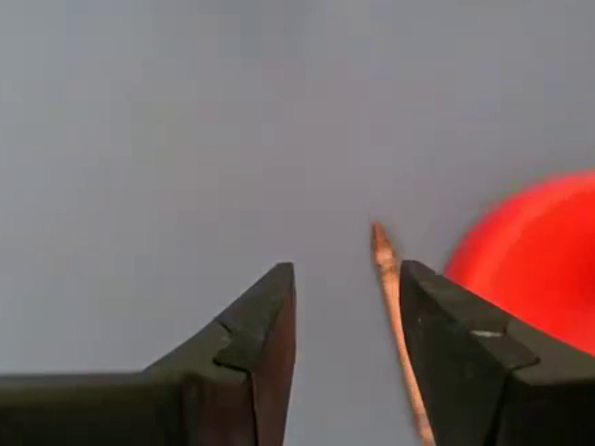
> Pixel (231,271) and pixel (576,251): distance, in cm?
Approximately 14.2cm.
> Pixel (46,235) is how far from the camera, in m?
0.192m from the camera.
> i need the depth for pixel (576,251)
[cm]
I'd estimate 17.5cm.
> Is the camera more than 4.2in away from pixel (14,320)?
yes
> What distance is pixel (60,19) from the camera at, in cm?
21.0cm, roughly.
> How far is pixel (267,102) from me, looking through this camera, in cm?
I'd estimate 20.7cm.
